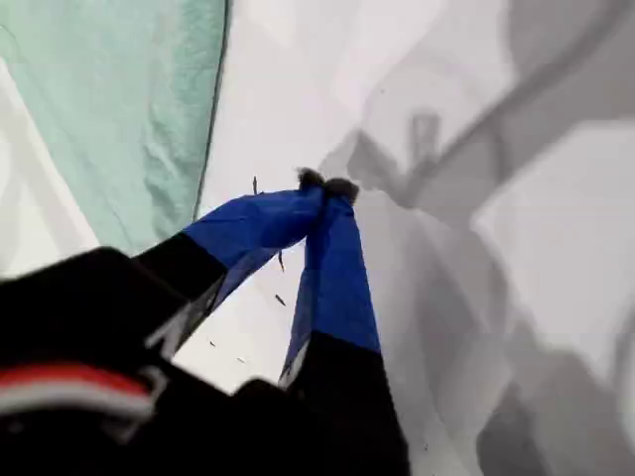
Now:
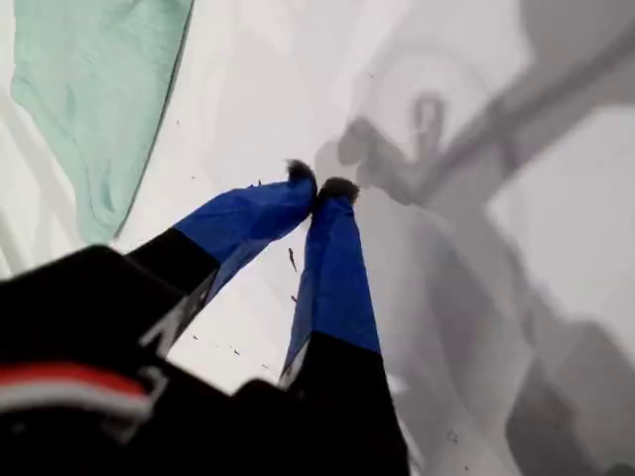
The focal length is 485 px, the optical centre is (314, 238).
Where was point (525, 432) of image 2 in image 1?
[495, 448]
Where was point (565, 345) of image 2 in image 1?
[542, 370]
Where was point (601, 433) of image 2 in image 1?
[568, 456]
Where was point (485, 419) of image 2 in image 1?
[457, 433]
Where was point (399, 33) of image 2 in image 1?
[407, 45]
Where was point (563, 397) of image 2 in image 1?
[535, 418]
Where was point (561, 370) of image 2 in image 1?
[536, 393]
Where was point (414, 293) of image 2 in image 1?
[398, 304]
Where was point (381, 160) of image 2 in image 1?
[377, 170]
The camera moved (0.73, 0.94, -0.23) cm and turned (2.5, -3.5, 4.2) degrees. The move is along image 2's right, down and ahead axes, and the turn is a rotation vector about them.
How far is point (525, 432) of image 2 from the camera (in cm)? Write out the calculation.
Same point in image 1: (495, 448)
Lens distortion: small
Without the rotation = (495, 448) rotated by (-2.5, 3.5, -4.2) degrees = (550, 464)
Disparity in y = 464 − 432 = 32 px
Pixels from centre = 464 − 238 = 226 px
Depth = (focal length × move down − pixels from centre × move ahead) / disparity = (485 × 0.94 − 226 × (-0.23)) / 32 = (455.9 − (-51.98)) / 32 = 507.88 / 32 = 15.9 cm
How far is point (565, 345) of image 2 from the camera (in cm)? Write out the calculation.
Same point in image 1: (542, 370)
Lens distortion: small
Without the rotation = (542, 370) rotated by (-2.5, 3.5, -4.2) degrees = (593, 379)
Disparity in y = 379 − 345 = 34 px
Pixels from centre = 379 − 238 = 141 px
Depth = (focal length × move down − pixels from centre × move ahead) / disparity = (485 × 0.94 − 141 × (-0.23)) / 34 = (455.9 − (-32.43)) / 34 = 488.33 / 34 = 14.4 cm
